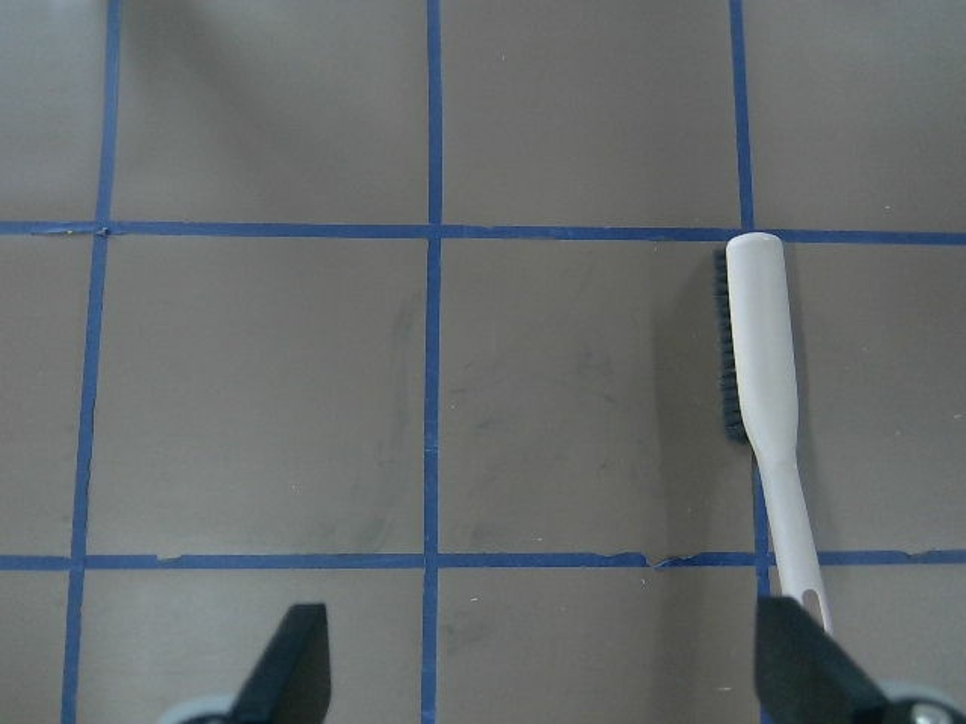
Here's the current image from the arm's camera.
Give the horizontal offset in the image from the fingertips to the brush handle at 756,257. Measure in centimeters.
right 17.1 cm

The brush handle at 756,257 — depth in centimeters?
47.4 cm

To have my jaws aim straight at the brush handle at 756,257, which way in my camera view: up or down?
up

